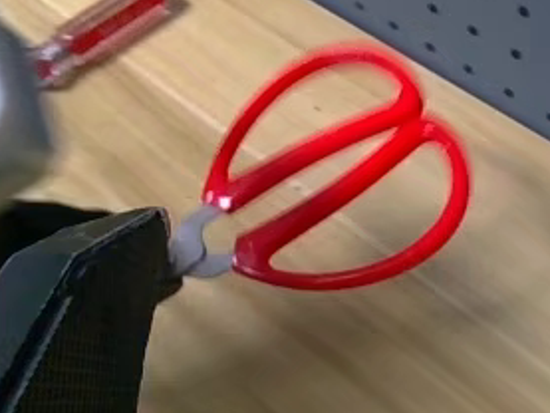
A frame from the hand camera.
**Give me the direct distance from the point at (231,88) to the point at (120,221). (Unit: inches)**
12.6 in.

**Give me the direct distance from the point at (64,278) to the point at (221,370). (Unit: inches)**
9.6 in.

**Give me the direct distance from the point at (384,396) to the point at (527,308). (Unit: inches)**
2.8 in.

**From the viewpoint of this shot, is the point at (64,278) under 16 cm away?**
Yes.

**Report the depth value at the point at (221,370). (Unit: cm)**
31.6 cm.

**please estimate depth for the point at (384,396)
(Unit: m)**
0.302 m.

